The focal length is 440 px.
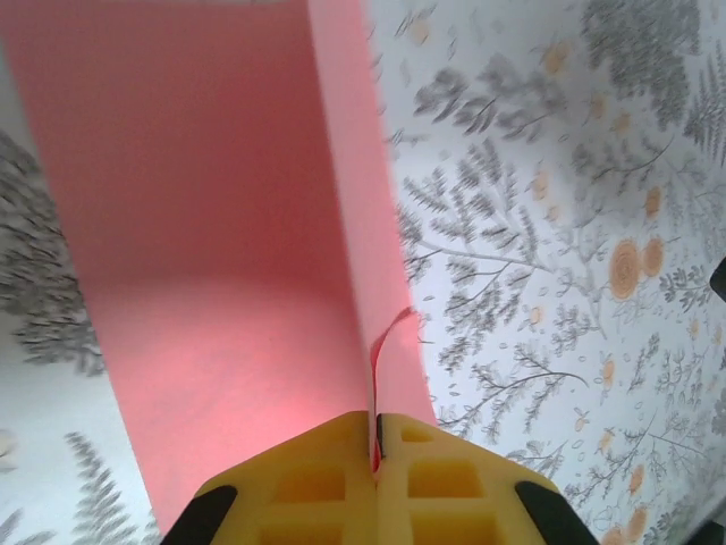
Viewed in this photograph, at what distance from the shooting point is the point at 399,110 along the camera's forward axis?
6.70 inches

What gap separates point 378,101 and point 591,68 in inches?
5.97

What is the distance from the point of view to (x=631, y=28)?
0.859 ft

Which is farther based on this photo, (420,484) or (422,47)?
(422,47)

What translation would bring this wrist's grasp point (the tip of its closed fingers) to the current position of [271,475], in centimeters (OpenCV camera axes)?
(-1.6, -0.4, -2.7)

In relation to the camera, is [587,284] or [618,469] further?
[618,469]

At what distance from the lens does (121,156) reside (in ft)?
0.39

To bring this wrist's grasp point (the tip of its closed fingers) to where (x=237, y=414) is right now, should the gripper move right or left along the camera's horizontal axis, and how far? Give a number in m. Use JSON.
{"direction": "left", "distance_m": 0.044}

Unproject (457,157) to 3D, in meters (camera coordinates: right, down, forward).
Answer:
(0.039, -0.050, 0.190)

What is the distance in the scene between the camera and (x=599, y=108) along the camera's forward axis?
0.25m

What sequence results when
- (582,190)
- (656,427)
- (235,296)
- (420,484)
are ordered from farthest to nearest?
(656,427), (582,190), (235,296), (420,484)

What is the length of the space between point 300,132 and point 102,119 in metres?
0.06

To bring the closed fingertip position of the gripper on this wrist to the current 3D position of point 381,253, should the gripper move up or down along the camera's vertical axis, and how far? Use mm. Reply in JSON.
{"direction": "up", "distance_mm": 42}

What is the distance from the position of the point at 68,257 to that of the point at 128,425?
0.164 feet

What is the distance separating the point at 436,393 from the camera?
196 millimetres

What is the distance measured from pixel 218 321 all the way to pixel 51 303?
0.04 meters

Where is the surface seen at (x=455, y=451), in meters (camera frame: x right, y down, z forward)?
(0.015, 0.029, 0.072)

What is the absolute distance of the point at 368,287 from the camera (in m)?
0.17

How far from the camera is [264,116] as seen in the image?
0.14 meters

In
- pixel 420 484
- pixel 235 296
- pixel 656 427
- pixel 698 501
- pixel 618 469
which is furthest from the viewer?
pixel 698 501

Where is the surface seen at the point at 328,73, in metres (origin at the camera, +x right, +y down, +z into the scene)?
(-0.013, -0.068, 0.150)

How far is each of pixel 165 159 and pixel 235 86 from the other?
0.101ft

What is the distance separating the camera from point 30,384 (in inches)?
4.41

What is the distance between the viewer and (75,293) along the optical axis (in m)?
0.12

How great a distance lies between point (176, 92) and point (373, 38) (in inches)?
3.00

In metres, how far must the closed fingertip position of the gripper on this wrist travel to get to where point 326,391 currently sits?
0.07

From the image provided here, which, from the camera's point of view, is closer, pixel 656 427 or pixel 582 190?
pixel 582 190
